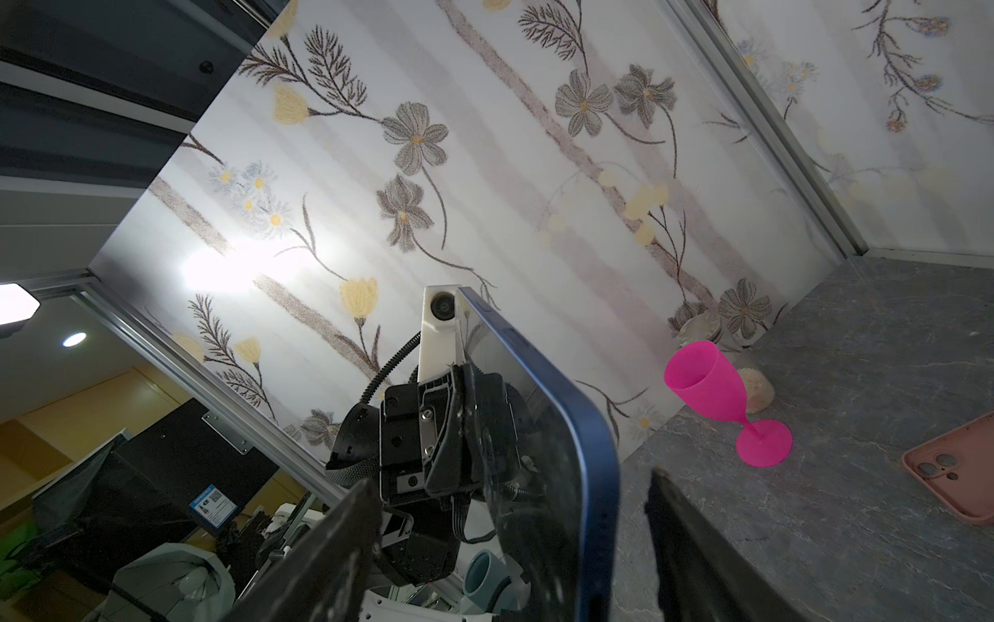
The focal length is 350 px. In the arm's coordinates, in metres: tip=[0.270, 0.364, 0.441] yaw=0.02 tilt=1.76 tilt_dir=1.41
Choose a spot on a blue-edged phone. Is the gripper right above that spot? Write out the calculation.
Blue-edged phone: at (546, 499)
Going straight down, the gripper lands: below the image
Gap right in the image ≈ 0.014 m
Gap up in the image ≈ -0.013 m, ignoring height (the point only appears above the landing spot because of the viewpoint)
Image right, in the arm's axes = (cos(yaw), sin(yaw)) = (cos(0.02), sin(0.02)) = (1.000, 0.020)
Image up, in the arm's axes = (-sin(yaw), cos(yaw)) = (-0.020, 1.000)
Move = gap right × image right + gap up × image up = 0.014 × (1.000, 0.020) + (-0.013) × (-0.020, 1.000) = (0.014, -0.013) m
Goal = tip + move = (0.270, 0.364) + (0.014, -0.013) = (0.284, 0.351) m
Distance to move = √(0.014² + (-0.013)²) = 0.019 m
Lined up (within 0.02 m)? 0.019 < 0.02, so yes
